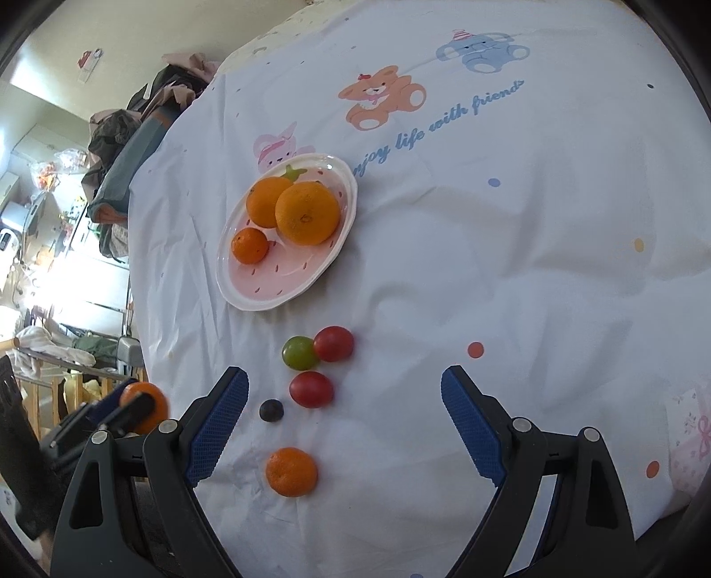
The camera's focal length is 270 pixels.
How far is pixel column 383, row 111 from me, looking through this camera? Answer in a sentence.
The camera sees pixel column 383, row 111 at a depth of 0.268 m.
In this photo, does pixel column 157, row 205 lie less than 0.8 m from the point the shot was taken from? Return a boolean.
true
